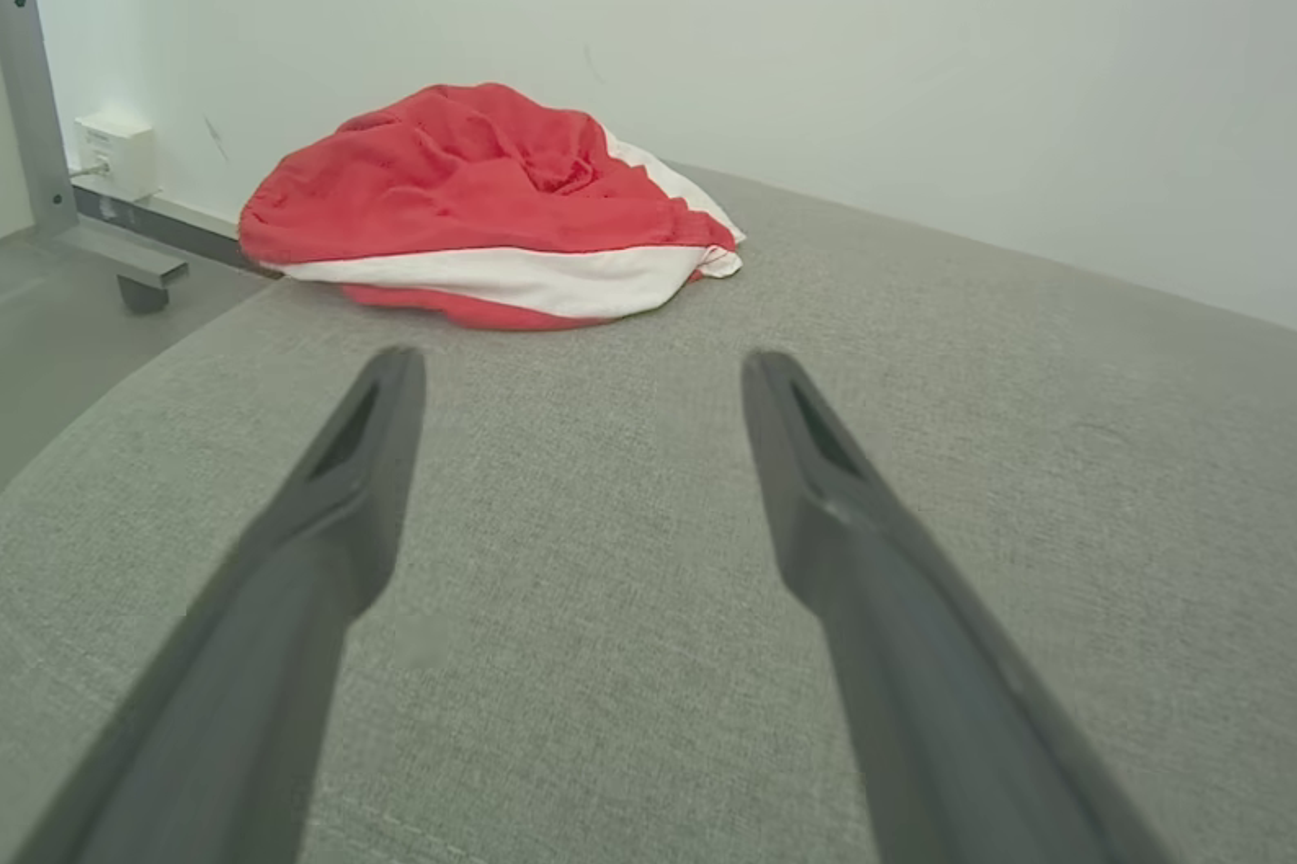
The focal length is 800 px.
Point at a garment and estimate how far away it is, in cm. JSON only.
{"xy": [487, 201], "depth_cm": 38.7}
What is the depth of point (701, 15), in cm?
71.1
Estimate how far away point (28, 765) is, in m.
0.199
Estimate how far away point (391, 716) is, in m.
0.216
